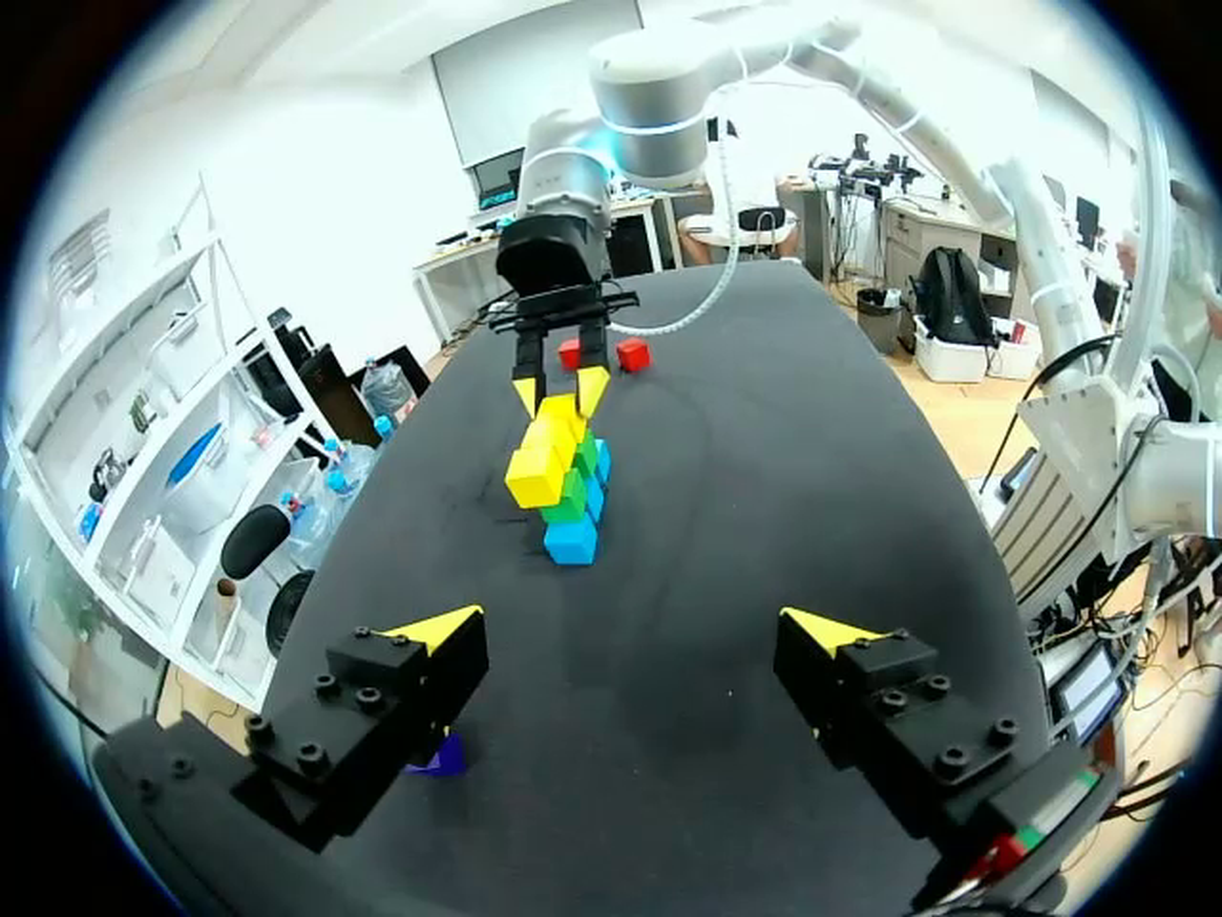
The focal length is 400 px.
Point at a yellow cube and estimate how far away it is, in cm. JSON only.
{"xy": [537, 476], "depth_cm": 26.2}
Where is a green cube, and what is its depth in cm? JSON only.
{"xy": [569, 511], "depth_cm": 29.1}
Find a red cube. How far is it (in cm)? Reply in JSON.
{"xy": [634, 352], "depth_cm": 48.6}
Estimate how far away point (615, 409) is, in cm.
45.1
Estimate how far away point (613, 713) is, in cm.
22.0
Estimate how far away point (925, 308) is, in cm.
141.2
